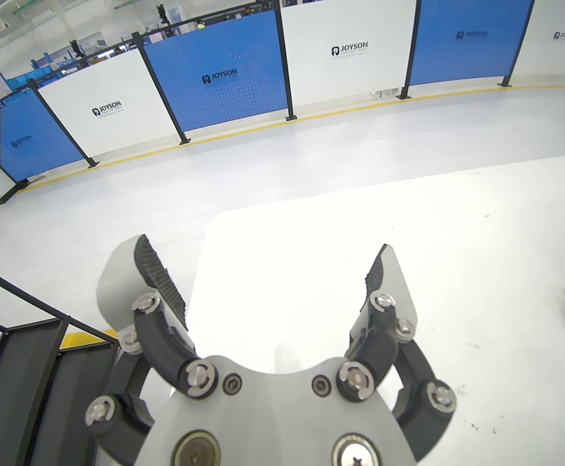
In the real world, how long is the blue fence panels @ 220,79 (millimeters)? Approx. 1359mm
